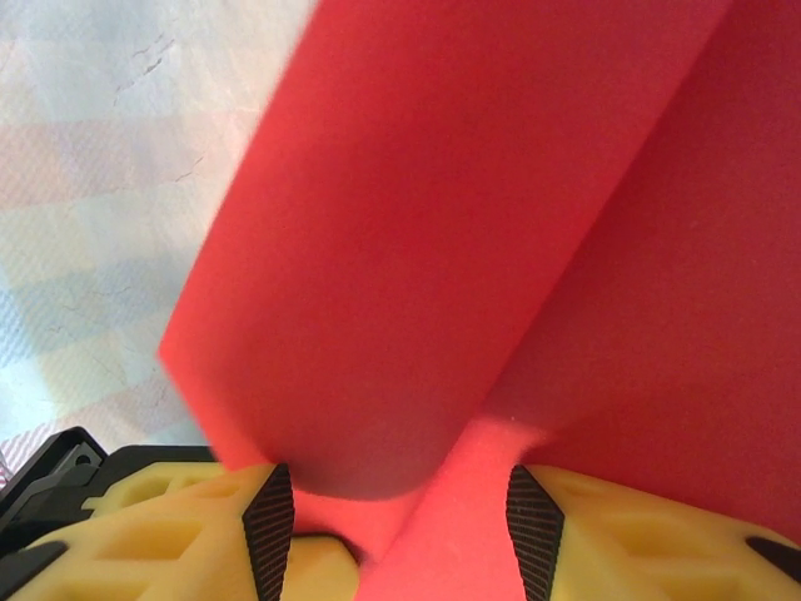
Is my end effector aligned on the red paper at pixel (x=476, y=226) inside 0.03 m? True or false? Answer: False
